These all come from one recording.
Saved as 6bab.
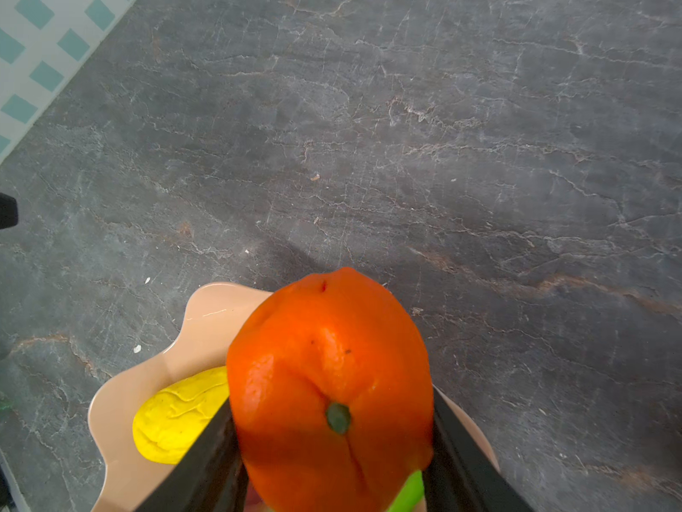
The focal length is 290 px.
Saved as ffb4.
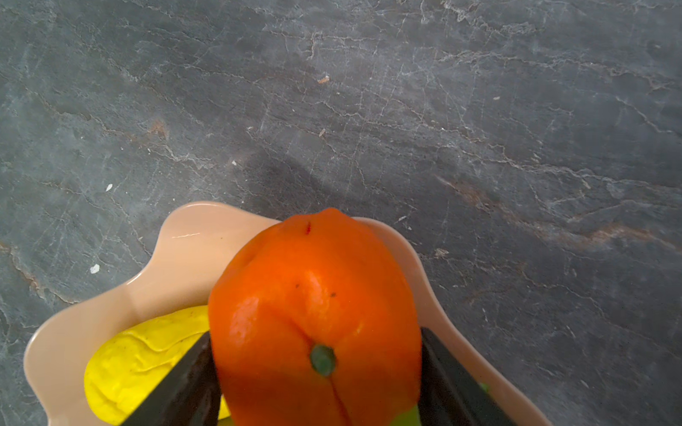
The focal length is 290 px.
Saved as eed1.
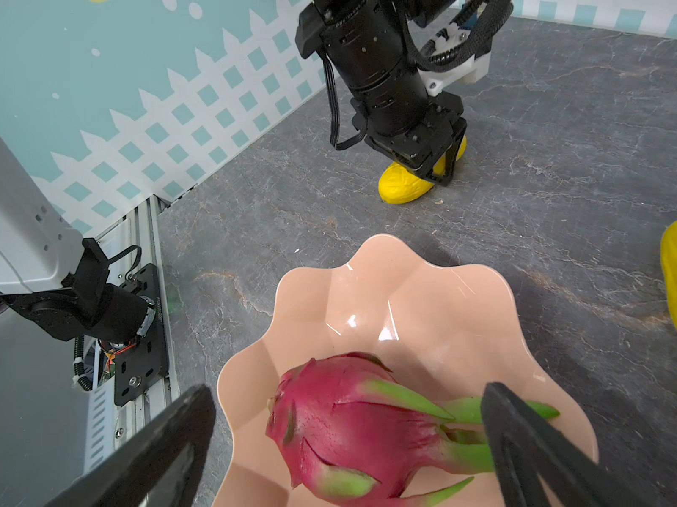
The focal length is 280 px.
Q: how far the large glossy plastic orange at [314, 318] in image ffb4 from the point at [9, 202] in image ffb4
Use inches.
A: As the crow flies, the large glossy plastic orange at [314, 318] in image ffb4 to the point at [9, 202] in image ffb4 is 12.4 inches.
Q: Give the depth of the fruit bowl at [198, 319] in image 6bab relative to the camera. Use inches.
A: From the lens, the fruit bowl at [198, 319] in image 6bab is about 8.0 inches away.
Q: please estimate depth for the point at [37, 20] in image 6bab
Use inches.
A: From where the picture was taken, the point at [37, 20] in image 6bab is about 14.8 inches away.
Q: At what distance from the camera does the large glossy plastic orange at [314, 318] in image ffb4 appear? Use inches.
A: The camera is separated from the large glossy plastic orange at [314, 318] in image ffb4 by 3.1 inches.
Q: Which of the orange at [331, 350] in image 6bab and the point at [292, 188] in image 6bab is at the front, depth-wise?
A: In the depth comparison of the orange at [331, 350] in image 6bab and the point at [292, 188] in image 6bab, the closer one is the orange at [331, 350] in image 6bab.
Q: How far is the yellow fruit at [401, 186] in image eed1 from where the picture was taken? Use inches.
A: The yellow fruit at [401, 186] in image eed1 sits 13.2 inches from the camera.
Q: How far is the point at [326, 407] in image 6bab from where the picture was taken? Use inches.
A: From the look of it, the point at [326, 407] in image 6bab is 3.0 inches from the camera.
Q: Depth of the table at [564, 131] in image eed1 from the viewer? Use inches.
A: The table at [564, 131] in image eed1 lies at roughly 12.4 inches from the camera.
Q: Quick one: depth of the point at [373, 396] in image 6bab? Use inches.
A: The picture puts the point at [373, 396] in image 6bab at a depth of 3.0 inches.
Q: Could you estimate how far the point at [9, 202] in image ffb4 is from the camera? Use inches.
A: The camera sees the point at [9, 202] in image ffb4 at a depth of 8.8 inches.
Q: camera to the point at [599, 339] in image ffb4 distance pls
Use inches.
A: The range from the camera to the point at [599, 339] in image ffb4 is 7.2 inches.
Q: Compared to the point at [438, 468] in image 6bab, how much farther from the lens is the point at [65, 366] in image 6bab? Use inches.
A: Subtracting the depth of the point at [438, 468] in image 6bab from that of the point at [65, 366] in image 6bab gives 7.7 inches.
